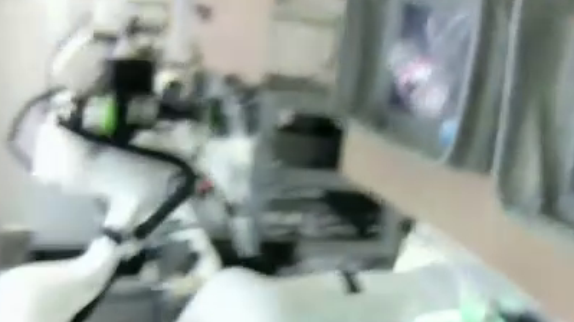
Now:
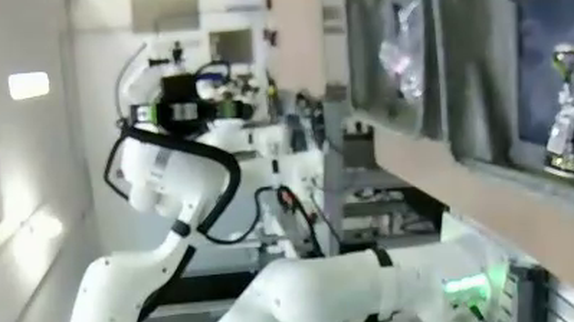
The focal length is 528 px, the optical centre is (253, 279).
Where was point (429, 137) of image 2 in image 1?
[456, 167]
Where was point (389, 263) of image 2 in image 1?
[357, 290]
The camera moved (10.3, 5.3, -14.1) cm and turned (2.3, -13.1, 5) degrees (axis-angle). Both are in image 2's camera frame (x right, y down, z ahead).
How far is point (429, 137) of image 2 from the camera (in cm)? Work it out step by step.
Match in image 1: (456, 167)
Lens distortion: too large to triangulate
Depth by eye ≈ 60.8 cm
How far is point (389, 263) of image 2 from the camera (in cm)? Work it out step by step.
Match in image 1: (357, 290)
Lens distortion: small
Corrected for the turn = (357, 290) rotated by (-2.3, 13.1, -5) degrees = (492, 298)
Parallax in x = 492 − 389 = 103 px
Pixels from centre = 492 − 253 = 239 px
Depth = (focal length × move right − pixels from centre × move ahead) ÷ parallax = (528 × 10.3 − 239 × (-14.1)) ÷ 103 = (5438.4 − (-3369.9)) ÷ 103 = 8808.3 ÷ 103 = 85.5 cm
